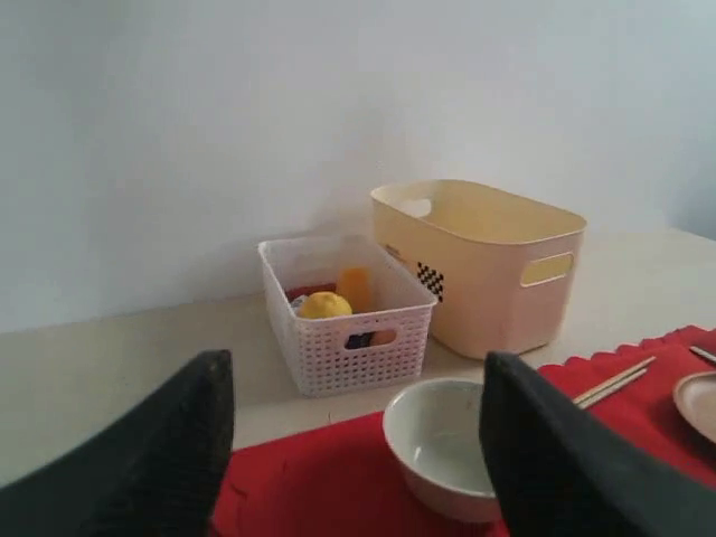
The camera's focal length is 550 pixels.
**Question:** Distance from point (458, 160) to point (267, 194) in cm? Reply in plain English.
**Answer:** About 28.2 cm.

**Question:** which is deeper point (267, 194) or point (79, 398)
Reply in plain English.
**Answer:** That would be point (267, 194).

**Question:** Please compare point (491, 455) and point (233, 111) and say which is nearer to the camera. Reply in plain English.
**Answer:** That would be point (491, 455).

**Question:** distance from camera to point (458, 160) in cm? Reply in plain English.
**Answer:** Looks like 79.1 cm.

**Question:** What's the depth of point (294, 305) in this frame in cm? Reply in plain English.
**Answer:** Somewhere near 59.5 cm.

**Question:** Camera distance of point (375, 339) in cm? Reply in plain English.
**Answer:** Roughly 52.7 cm from the viewpoint.

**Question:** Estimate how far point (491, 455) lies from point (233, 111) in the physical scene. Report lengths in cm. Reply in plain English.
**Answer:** Close to 58.3 cm.

